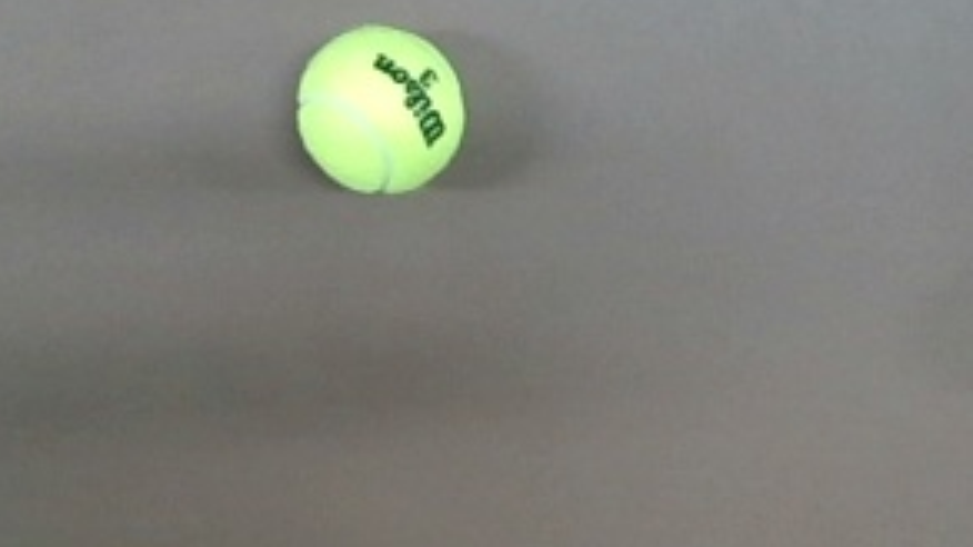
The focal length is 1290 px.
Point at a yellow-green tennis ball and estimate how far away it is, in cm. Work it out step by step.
Location: (378, 115)
Edge pixels: (298, 110), (464, 110)
Apparent size = 464 - 298 = 166 px
Actual size ≈ 6.6 cm
Depth = focal length * actual size / apparent size = 1290 * 6.6 / 166 = 51.3 cm
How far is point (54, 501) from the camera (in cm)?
60.1
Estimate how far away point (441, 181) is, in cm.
57.2
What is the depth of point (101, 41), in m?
0.560
